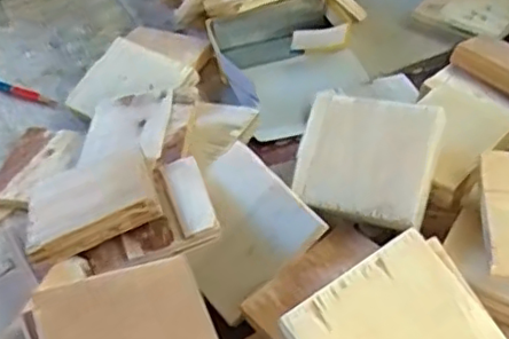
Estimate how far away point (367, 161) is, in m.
0.46
